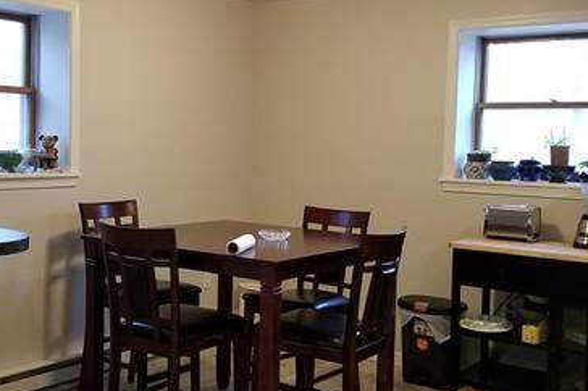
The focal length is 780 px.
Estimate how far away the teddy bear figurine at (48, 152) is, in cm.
412.5
